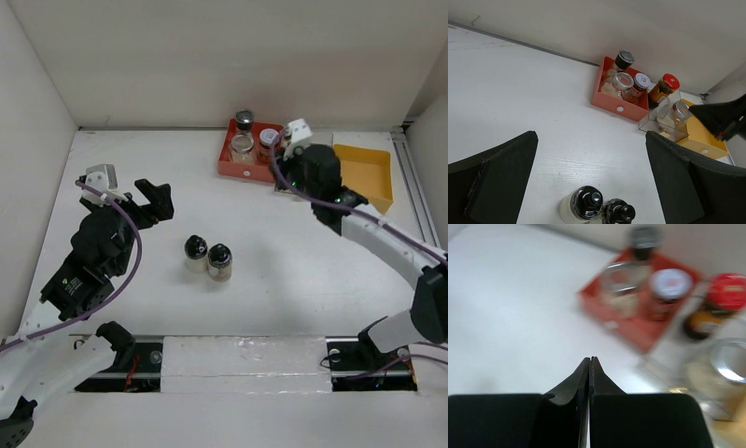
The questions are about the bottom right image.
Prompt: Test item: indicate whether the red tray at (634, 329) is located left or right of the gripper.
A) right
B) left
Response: A) right

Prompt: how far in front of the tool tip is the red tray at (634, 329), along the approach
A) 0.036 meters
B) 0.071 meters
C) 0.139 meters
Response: C) 0.139 meters

